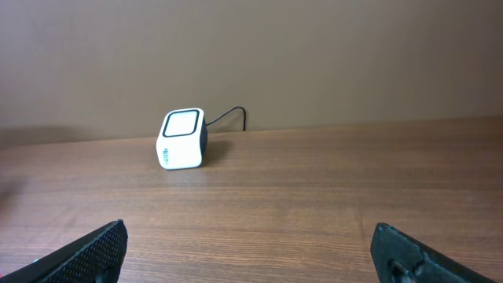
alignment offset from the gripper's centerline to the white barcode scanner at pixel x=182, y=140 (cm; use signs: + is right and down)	(-13, 13)
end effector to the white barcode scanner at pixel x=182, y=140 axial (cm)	38
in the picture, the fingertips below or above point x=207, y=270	above
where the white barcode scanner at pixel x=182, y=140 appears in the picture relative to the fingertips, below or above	above
